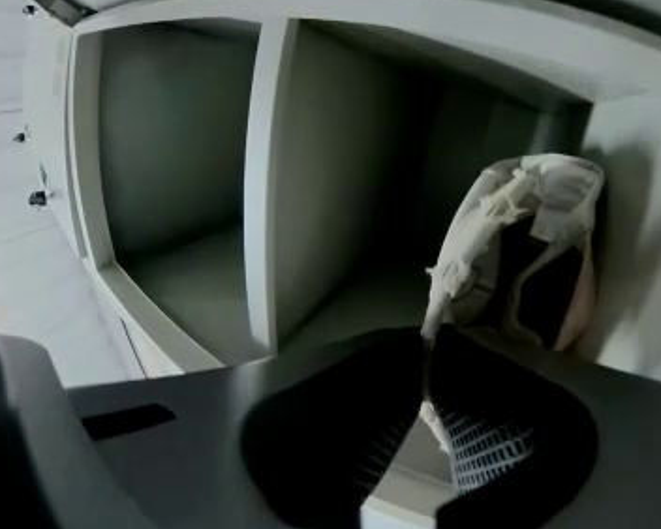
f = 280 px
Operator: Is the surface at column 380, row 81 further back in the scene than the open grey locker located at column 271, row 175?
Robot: Yes.
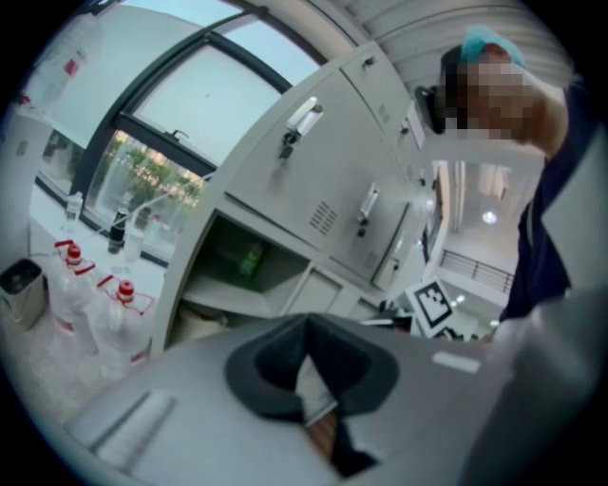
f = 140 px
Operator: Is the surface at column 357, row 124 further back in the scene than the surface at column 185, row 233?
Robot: Yes.
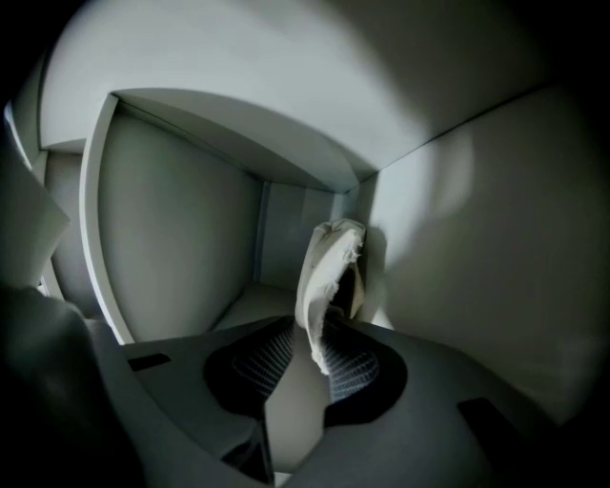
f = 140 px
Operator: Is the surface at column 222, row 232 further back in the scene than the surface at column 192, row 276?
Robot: Yes.
